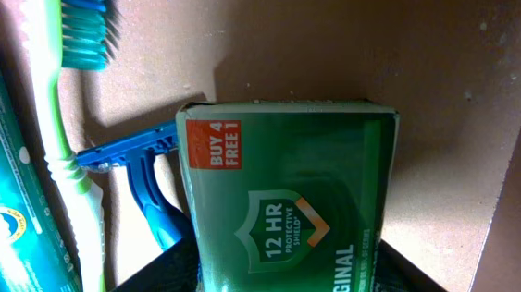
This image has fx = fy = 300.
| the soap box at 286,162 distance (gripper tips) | 4.2cm |
